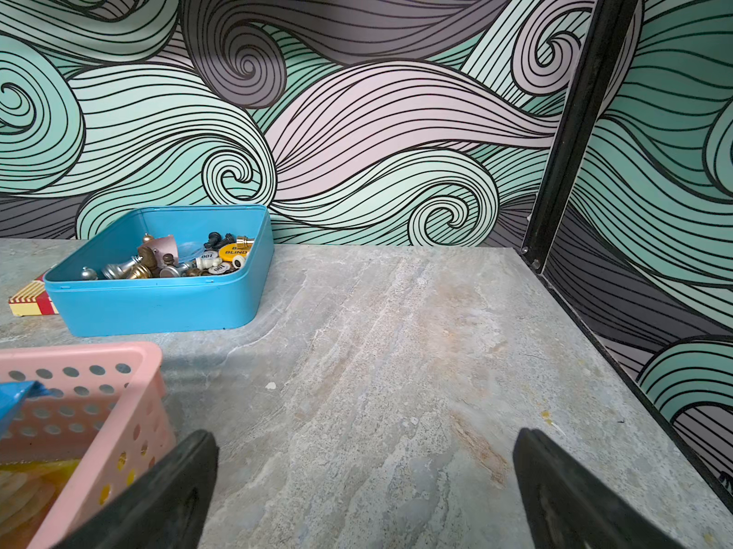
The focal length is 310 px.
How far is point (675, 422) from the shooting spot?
319 mm

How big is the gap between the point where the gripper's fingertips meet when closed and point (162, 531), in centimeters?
5.5

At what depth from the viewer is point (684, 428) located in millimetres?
311

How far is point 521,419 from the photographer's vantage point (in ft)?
0.820

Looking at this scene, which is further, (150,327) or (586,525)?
(150,327)

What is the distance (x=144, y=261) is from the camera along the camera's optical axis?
36.6 cm

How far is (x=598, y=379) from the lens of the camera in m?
0.287

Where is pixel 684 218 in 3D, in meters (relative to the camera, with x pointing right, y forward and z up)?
(0.315, 0.309, 0.052)

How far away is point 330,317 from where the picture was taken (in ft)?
1.106

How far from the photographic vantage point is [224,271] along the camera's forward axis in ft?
1.300

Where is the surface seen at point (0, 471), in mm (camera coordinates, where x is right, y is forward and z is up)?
(-182, 151, -91)

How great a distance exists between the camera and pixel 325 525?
0.186m

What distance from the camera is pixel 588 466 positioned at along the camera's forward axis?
223 millimetres

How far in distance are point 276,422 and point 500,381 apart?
0.194 metres

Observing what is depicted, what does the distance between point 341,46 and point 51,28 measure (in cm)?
36.4

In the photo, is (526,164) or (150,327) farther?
(526,164)

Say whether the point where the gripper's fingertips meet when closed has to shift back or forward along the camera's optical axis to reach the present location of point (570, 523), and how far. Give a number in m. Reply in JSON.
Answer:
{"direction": "back", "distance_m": 0.018}

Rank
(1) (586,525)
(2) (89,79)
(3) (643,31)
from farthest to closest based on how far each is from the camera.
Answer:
1. (2) (89,79)
2. (3) (643,31)
3. (1) (586,525)

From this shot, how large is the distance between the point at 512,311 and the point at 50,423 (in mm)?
408

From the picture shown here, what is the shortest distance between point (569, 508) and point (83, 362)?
24.1 centimetres

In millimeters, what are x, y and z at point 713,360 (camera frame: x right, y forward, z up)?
(316, 287, -73)

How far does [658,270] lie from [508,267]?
152mm

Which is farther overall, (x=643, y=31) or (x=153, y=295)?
(x=643, y=31)

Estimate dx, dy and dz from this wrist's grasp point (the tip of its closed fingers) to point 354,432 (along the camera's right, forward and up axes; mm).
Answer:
(-8, 139, -62)

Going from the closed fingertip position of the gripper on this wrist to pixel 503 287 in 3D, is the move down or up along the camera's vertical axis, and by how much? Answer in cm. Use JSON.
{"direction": "up", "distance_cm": 3.5}

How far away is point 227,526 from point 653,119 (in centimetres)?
52.1

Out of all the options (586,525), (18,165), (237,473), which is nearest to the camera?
(586,525)
